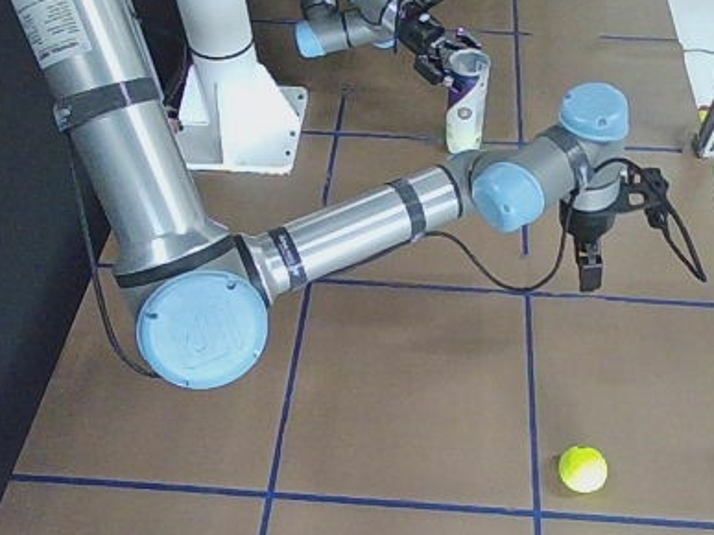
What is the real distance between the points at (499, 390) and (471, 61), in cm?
64.3
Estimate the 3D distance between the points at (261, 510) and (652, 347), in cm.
70.3
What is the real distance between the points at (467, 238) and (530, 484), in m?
0.49
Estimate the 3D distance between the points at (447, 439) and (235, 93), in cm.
78.7
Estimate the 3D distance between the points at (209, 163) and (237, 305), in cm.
87.7
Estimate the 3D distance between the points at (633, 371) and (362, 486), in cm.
49.1
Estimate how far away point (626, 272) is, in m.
1.27
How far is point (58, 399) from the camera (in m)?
1.11
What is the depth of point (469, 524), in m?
1.00
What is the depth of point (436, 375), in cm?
114.0
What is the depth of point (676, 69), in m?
1.62
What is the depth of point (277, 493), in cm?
102.6
